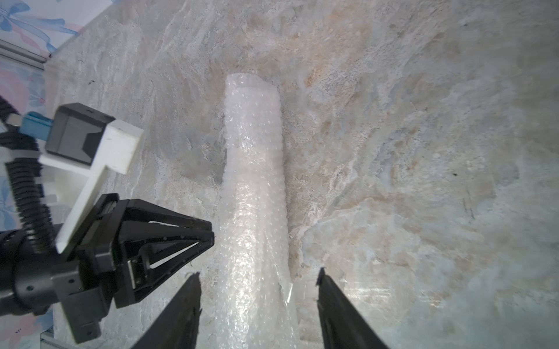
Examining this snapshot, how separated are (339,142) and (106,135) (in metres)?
0.23

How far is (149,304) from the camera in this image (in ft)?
1.20

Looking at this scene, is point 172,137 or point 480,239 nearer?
point 480,239

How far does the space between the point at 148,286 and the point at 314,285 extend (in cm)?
18.5

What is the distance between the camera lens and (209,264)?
313mm

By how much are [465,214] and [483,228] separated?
18 mm

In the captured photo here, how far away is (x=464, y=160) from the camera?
0.642ft

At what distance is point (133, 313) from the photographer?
1.254ft

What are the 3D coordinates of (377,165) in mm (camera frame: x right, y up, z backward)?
(126, 10, -226)

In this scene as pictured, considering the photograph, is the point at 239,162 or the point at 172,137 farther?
the point at 172,137

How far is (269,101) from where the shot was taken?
0.24m

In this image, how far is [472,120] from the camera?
19.4cm

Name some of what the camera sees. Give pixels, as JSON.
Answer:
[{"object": "tube", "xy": [251, 81]}, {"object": "sheet", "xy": [287, 290]}]

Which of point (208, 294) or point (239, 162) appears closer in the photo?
point (239, 162)

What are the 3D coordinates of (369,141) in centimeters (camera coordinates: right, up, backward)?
(11.8, 3.7, -23.0)

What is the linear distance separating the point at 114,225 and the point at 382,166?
26.7cm

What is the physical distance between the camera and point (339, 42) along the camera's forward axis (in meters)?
0.25

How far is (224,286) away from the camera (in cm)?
21.1
